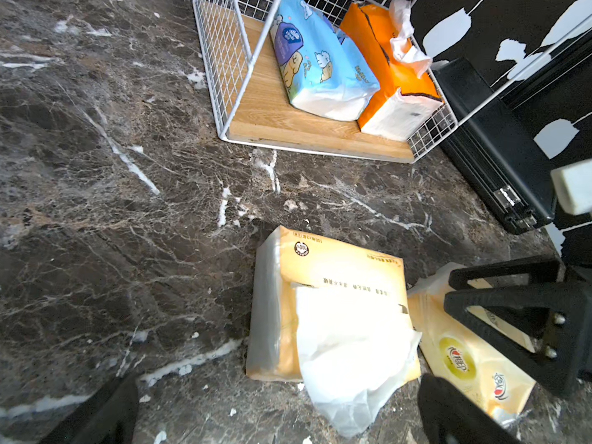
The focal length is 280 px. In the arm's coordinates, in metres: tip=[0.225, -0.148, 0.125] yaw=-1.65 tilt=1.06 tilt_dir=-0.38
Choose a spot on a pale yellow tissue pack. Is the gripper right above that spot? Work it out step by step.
Pale yellow tissue pack: at (463, 359)
Spot straight below the gripper: (201, 395)
Gap right in the image ≈ 0.221 m
Gap up in the image ≈ 0.028 m
Image right, in the arm's axes = (cos(yaw), sin(yaw)) = (cos(-1.65), sin(-1.65)) = (-0.079, -0.997)
Image up, in the arm's axes = (-sin(yaw), cos(yaw)) = (0.997, -0.079)
Move = gap right × image right + gap up × image up = 0.221 × (-0.079, -0.997) + 0.028 × (0.997, -0.079) = (0.010, -0.223) m
New position = tip + move = (0.225, -0.148) + (0.010, -0.223) = (0.235, -0.371) m
Distance to move = √(0.010² + (-0.223)²) = 0.223 m
Lined up (within 0.02 m)? 0.223 ≥ 0.02, so no
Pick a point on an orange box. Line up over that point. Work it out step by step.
Orange box: at (405, 101)
Spot straight below the gripper: (201, 395)
Gap right in the image ≈ 0.184 m
Gap up in the image ≈ 0.290 m
Image right, in the arm's axes = (cos(yaw), sin(yaw)) = (cos(-1.65), sin(-1.65)) = (-0.079, -0.997)
Image up, in the arm's axes = (-sin(yaw), cos(yaw)) = (0.997, -0.079)
Move = gap right × image right + gap up × image up = 0.184 × (-0.079, -0.997) + 0.290 × (0.997, -0.079) = (0.275, -0.206) m
New position = tip + move = (0.225, -0.148) + (0.275, -0.206) = (0.500, -0.354) m
Distance to move = √(0.275² + (-0.206)²) = 0.344 m
Lined up to begin with (within 0.02 m)? 0.344 ≥ 0.02, so no
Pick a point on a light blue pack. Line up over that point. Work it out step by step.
Light blue pack: at (330, 81)
Spot straight below the gripper: (201, 395)
Gap right in the image ≈ 0.087 m
Gap up in the image ≈ 0.287 m
Image right, in the arm's axes = (cos(yaw), sin(yaw)) = (cos(-1.65), sin(-1.65)) = (-0.079, -0.997)
Image up, in the arm's axes = (-sin(yaw), cos(yaw)) = (0.997, -0.079)
Move = gap right × image right + gap up × image up = 0.087 × (-0.079, -0.997) + 0.287 × (0.997, -0.079) = (0.279, -0.109) m
New position = tip + move = (0.225, -0.148) + (0.279, -0.109) = (0.504, -0.257) m
Distance to move = √(0.279² + (-0.109)²) = 0.300 m
Lined up to begin with (within 0.02 m)? 0.300 ≥ 0.02, so no
